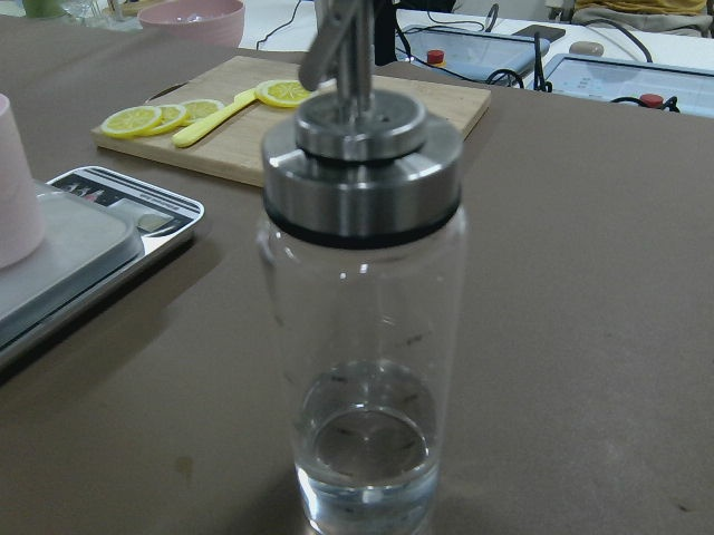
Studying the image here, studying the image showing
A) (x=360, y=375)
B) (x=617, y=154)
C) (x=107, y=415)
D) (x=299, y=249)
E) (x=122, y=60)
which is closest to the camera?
(x=299, y=249)

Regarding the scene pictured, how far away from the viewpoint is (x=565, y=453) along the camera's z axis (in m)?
0.240

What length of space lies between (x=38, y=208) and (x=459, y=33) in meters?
0.894

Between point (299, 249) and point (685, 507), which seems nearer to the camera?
point (299, 249)

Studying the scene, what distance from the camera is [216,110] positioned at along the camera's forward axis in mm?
512

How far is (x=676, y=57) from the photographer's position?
3.029 feet

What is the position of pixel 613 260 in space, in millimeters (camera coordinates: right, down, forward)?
(171, -4, 346)

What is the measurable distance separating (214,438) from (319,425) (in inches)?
4.31

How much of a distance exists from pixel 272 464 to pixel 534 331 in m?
0.163

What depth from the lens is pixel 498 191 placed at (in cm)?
41.8

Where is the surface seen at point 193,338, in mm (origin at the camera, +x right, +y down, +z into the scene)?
(-97, 43, 305)

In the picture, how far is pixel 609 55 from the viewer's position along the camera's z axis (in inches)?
37.01

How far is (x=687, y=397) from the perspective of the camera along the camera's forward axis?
0.854 ft

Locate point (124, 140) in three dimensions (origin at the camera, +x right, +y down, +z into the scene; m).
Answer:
(-0.218, -0.117, 0.481)

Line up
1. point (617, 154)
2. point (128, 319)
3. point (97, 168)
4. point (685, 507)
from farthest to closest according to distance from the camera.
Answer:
1. point (617, 154)
2. point (97, 168)
3. point (128, 319)
4. point (685, 507)

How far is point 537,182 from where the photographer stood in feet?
1.400

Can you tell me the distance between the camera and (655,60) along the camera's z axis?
0.906m

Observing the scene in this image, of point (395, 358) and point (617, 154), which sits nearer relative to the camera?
point (395, 358)

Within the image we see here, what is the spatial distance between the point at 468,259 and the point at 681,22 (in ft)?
5.515

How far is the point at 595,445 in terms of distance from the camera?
0.242 m

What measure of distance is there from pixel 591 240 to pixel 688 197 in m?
0.106

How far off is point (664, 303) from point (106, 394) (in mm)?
326
